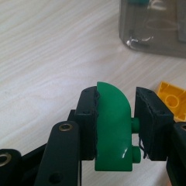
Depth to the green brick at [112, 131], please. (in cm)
9.0 centimeters or so.
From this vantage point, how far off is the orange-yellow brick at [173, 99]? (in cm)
Roughly 15.9 centimeters from the viewpoint.
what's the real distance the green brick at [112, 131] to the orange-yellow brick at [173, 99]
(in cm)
Roughly 9.8 centimeters in a straight line.
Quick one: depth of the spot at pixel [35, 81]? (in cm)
About 19.3 centimeters from the camera.
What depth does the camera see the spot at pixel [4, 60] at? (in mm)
It's roughly 205 millimeters from the lens.
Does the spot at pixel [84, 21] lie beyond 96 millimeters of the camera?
yes
